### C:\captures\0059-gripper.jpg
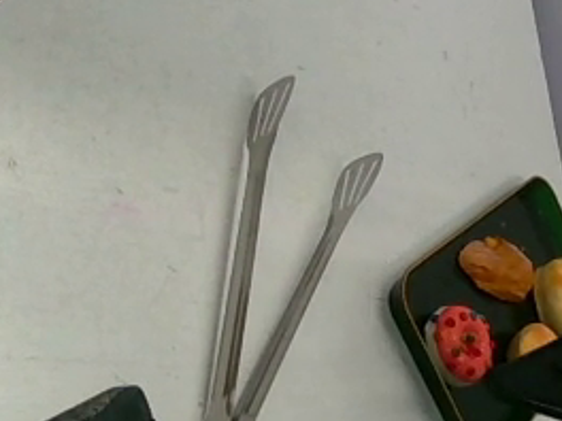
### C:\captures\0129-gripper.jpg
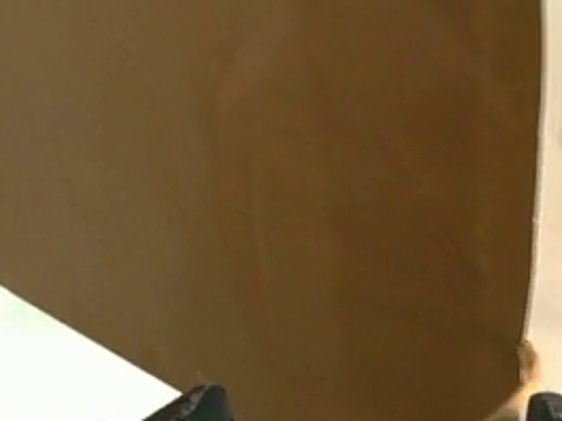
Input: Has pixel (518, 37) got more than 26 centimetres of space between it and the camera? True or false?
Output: False
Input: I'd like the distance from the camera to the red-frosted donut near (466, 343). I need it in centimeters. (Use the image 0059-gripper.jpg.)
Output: About 67.6 centimetres
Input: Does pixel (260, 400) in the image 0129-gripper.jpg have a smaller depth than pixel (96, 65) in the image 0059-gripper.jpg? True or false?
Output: True
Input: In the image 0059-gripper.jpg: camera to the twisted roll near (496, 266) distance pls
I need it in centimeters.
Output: About 75.7 centimetres
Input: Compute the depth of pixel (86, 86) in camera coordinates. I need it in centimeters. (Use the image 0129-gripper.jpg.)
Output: About 23.6 centimetres
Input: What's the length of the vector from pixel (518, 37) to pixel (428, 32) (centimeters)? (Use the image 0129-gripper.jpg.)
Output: About 1.8 centimetres
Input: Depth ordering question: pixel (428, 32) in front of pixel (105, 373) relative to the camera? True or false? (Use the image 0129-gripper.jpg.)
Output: True
